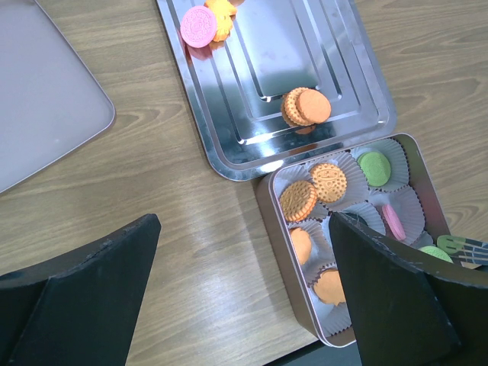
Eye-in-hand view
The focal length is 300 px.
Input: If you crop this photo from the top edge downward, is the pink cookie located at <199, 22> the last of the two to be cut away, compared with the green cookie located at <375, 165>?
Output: no
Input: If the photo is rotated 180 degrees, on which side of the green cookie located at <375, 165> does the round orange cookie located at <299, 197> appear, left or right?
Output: right
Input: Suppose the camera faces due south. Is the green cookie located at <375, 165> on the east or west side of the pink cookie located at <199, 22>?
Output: west
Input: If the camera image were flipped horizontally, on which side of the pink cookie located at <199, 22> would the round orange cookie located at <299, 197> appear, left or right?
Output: left
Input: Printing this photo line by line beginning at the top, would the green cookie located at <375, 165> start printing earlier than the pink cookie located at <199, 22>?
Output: no
